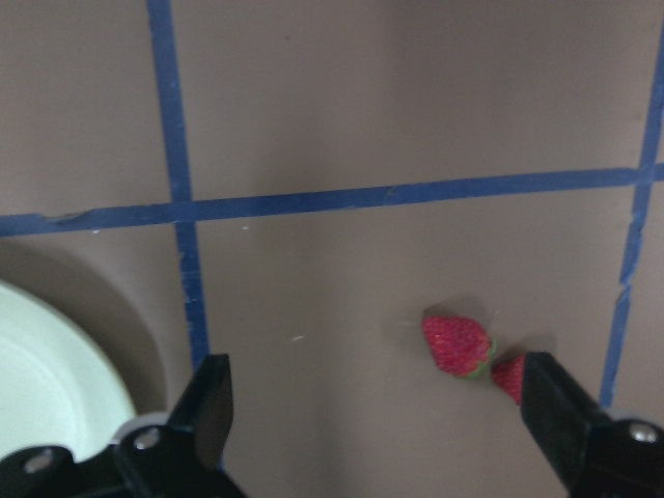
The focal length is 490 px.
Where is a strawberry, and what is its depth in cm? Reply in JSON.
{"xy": [462, 348], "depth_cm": 24.2}
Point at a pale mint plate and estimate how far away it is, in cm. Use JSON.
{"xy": [63, 393], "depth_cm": 23.6}
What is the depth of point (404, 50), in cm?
21.7
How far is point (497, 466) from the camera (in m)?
0.305
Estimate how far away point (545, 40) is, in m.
0.225
